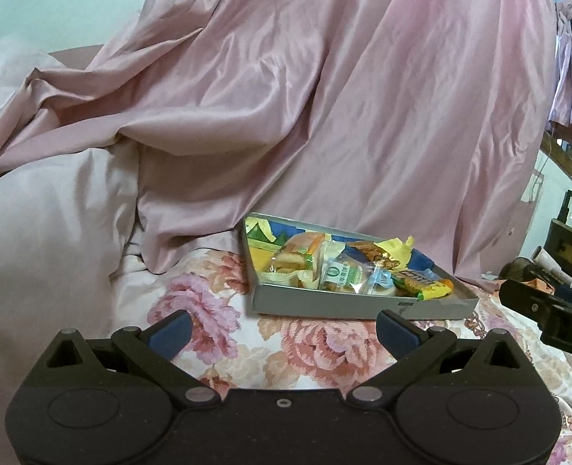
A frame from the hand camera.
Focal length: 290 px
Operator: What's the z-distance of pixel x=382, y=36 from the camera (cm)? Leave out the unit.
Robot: 50.2
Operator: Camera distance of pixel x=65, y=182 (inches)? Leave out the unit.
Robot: 6.9
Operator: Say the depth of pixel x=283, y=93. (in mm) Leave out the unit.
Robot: 403
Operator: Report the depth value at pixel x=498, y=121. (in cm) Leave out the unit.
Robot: 59.1
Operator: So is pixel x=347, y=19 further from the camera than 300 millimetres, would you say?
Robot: yep
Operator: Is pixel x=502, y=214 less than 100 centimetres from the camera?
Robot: yep
